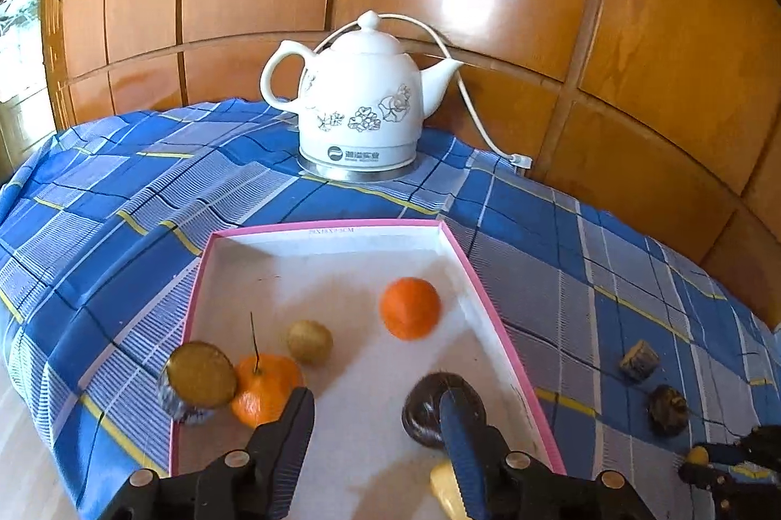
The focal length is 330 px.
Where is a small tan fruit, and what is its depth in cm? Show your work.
Position in the image: (310, 342)
Opposite edges: (286, 343), (333, 343)
Apparent span = 333 - 286 = 47 px
Actual span: about 2.9 cm
Depth = focal length * actual span / apparent span = 330 * 2.9 / 47 = 20.4 cm
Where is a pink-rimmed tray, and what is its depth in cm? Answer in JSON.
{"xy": [360, 417], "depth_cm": 17.9}
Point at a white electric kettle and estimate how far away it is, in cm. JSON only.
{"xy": [359, 104], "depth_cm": 29.3}
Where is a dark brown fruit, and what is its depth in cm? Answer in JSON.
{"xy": [425, 409], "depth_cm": 16.1}
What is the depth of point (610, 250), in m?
0.349
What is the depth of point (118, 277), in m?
0.201
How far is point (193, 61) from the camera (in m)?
0.493
